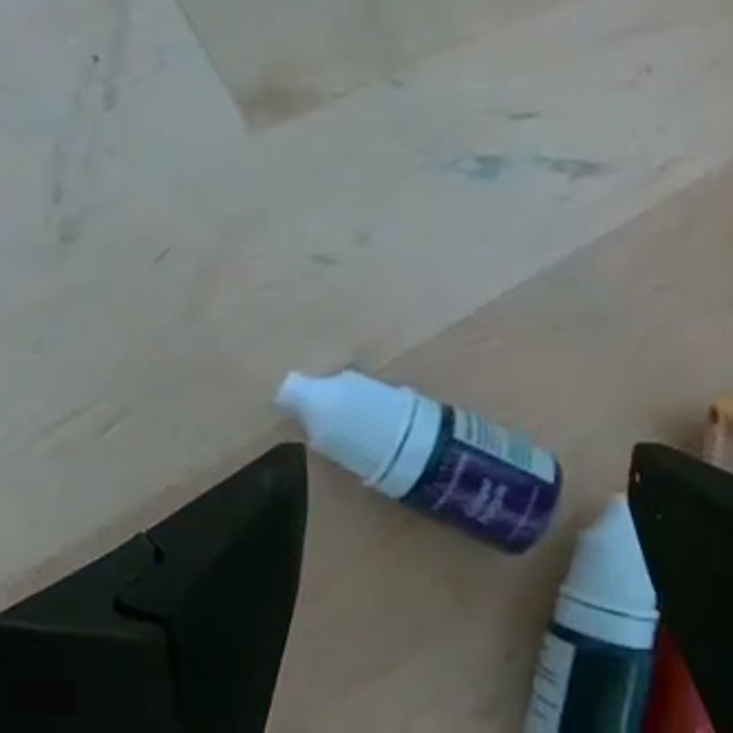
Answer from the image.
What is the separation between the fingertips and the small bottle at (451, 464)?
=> 0.8 cm
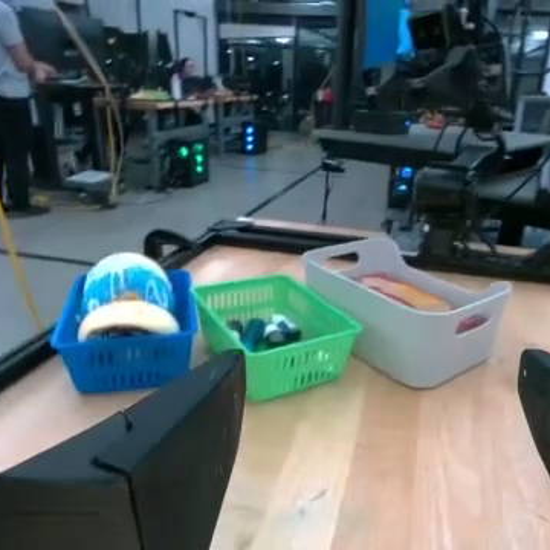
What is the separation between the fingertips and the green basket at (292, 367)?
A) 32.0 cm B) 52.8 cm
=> A) 32.0 cm
